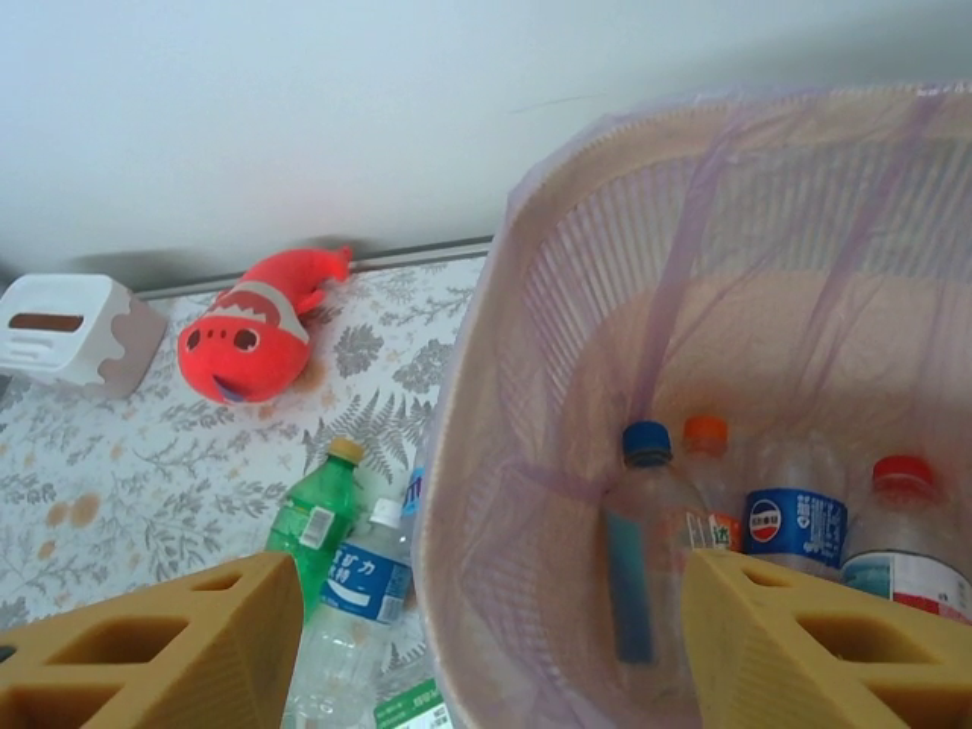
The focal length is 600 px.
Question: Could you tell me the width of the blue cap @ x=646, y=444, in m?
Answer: 0.030

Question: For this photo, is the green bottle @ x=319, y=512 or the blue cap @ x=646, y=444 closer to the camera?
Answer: blue cap

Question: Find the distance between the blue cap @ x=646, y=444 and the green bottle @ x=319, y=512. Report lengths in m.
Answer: 0.271

